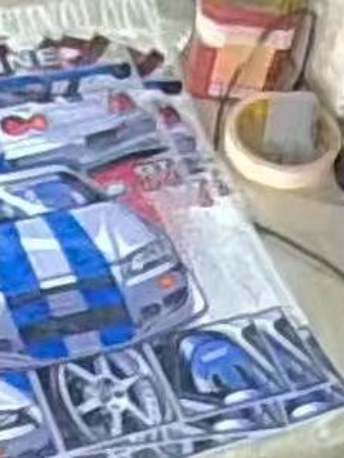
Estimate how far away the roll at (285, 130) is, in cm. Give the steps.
Opposite edges: (221, 142), (341, 142)
Real span ≈ 10.2 cm
Span in pixels = 341 - 221 = 120 px
Focal length ≈ 1010 px
Distance = focal length · real span / span in pixels = 1010 · 10.2 / 120 = 85.8 cm
